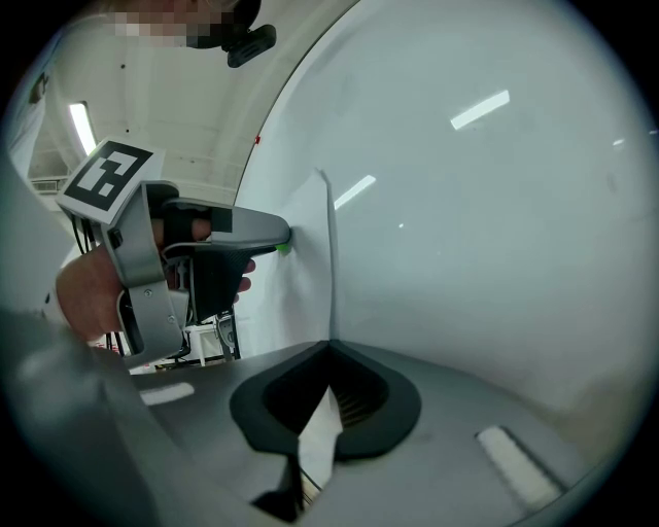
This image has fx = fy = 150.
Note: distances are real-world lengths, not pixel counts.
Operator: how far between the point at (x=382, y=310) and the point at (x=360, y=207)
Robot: 6.3 centimetres
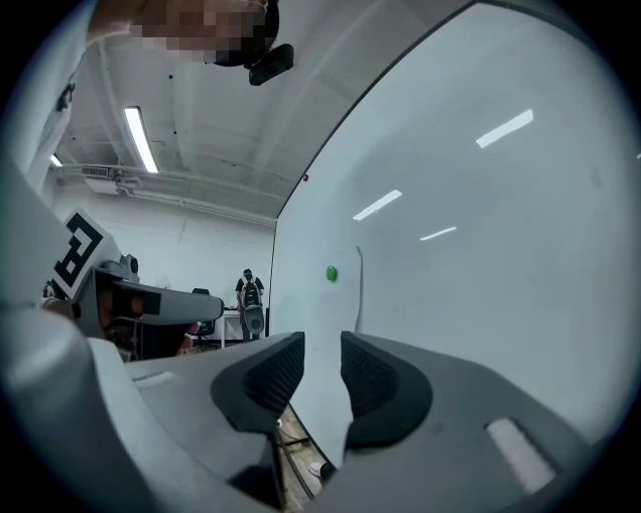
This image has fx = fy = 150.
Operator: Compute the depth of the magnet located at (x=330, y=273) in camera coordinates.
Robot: 29.5 centimetres
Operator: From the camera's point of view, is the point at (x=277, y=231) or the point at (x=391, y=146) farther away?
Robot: the point at (x=277, y=231)
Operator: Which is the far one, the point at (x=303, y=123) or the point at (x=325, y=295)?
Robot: the point at (x=303, y=123)
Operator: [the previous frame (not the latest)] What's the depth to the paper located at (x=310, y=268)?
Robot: 13.5 centimetres
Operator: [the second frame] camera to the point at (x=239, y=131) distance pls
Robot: 203.8 centimetres
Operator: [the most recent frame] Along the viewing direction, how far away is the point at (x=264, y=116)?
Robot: 184.3 centimetres
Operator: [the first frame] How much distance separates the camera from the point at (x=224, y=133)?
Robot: 181.0 centimetres
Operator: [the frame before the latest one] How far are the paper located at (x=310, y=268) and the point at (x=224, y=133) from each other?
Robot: 315.9 centimetres
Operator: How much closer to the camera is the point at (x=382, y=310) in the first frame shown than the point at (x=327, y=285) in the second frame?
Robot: 23.6 centimetres
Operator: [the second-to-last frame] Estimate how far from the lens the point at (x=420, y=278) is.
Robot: 6.6 centimetres
